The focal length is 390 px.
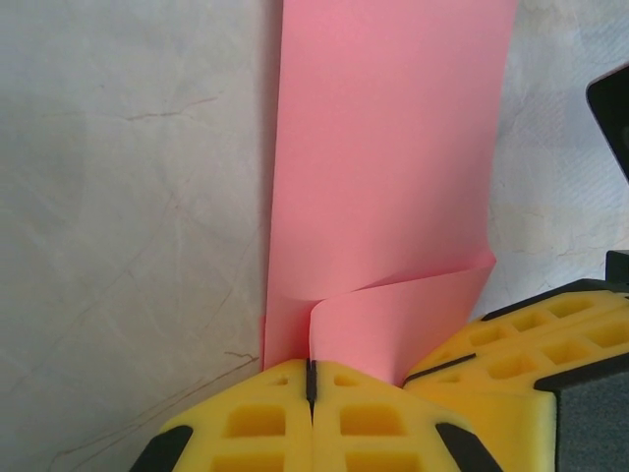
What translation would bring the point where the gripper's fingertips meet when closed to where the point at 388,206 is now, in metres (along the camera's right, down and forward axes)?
(0.021, -0.044, 0.012)

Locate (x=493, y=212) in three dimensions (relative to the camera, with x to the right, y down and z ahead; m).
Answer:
(0.071, -0.009, 0.147)

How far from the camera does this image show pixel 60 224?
0.059 meters

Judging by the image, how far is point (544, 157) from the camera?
0.171 metres

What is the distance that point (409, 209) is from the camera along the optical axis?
110 mm

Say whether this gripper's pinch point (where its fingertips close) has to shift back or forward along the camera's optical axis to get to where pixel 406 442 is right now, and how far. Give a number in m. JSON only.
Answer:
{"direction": "back", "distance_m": 0.035}

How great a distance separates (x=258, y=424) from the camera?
2.80 inches

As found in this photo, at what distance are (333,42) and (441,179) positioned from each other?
2.15 inches

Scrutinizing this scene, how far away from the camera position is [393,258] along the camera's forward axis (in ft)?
0.357

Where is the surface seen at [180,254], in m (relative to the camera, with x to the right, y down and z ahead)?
(-0.024, 0.003, 0.072)

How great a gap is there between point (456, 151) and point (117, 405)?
0.113 meters

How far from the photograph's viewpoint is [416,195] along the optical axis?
0.111 m

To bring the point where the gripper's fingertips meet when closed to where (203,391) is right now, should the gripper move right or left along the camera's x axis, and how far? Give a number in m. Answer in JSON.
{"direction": "left", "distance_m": 0.022}

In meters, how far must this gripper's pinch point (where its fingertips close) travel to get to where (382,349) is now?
0.024

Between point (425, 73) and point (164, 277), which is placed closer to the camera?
point (164, 277)

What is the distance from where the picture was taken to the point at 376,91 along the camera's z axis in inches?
3.81

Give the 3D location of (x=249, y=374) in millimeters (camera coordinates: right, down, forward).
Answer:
(-13, 30, 86)

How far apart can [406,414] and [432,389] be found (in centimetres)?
3.6

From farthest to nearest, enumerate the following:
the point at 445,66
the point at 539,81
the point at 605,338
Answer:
the point at 539,81
the point at 445,66
the point at 605,338

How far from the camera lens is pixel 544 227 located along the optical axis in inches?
7.17

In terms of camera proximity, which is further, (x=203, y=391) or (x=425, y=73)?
(x=425, y=73)

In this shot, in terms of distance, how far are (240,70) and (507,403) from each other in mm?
89

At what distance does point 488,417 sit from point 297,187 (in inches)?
2.64

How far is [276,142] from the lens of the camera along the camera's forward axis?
0.268ft

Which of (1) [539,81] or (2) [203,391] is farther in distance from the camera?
(1) [539,81]

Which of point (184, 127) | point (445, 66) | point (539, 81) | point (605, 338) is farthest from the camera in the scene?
point (539, 81)
